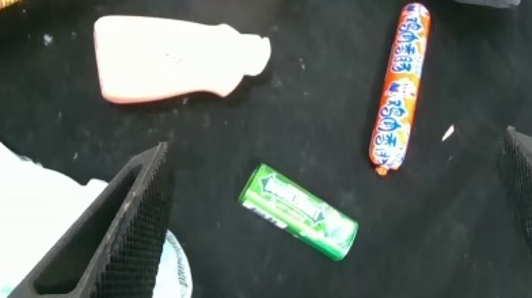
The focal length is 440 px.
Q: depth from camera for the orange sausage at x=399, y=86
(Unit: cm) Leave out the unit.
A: 35.2
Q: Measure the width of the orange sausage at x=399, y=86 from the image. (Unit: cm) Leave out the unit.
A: 2.9
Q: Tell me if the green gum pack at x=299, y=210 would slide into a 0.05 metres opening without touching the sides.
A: yes
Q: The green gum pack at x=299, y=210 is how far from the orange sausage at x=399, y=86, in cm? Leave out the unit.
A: 13.8
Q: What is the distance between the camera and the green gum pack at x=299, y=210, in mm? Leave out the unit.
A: 290
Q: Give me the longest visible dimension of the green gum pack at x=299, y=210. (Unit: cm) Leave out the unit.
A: 8.2
